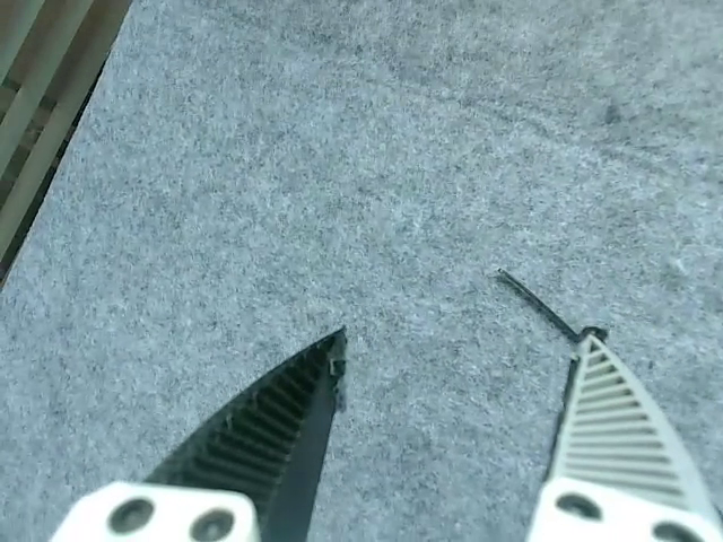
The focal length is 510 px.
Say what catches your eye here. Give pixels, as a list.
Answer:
- black cable tie (543, 305)

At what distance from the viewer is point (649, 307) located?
0.17 meters

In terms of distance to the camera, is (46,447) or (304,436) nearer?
(304,436)

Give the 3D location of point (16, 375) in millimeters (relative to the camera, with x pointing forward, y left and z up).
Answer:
(287, 193, -59)

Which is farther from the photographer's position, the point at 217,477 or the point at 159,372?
the point at 159,372

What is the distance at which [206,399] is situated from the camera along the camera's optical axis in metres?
0.23

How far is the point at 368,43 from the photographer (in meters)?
0.23

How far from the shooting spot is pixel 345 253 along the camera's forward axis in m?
0.21

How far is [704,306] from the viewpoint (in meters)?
0.16

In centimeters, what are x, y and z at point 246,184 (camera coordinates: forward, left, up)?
(24.1, 5.4, 4.0)

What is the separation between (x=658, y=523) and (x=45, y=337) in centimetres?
30.2

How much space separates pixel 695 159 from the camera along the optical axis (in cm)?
16.8

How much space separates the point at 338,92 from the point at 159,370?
0.16m

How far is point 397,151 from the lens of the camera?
0.21 meters

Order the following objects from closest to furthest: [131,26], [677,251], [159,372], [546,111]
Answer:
[677,251], [546,111], [159,372], [131,26]

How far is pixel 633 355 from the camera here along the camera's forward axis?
0.550ft

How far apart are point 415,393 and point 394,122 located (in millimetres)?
111

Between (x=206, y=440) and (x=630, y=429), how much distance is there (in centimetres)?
7.5
